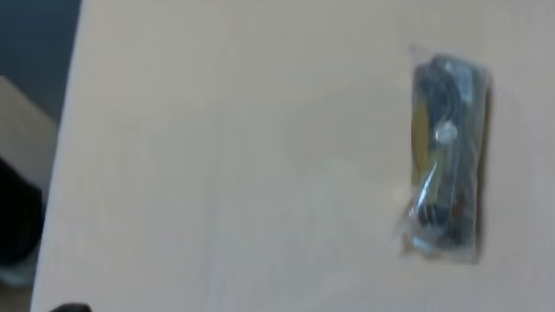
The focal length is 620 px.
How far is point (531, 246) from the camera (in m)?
0.355
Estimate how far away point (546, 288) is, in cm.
34.3
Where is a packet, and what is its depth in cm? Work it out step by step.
Pixel: (447, 154)
Edges: (437, 255), (453, 57)
Apparent size = sqrt((453 - 437)^2 + (255 - 57)^2) = 199 px
True size ≈ 11.7 cm
Depth = focal length * true size / apparent size = 620 * 11.7 / 199 = 36.5 cm
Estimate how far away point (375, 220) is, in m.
0.370
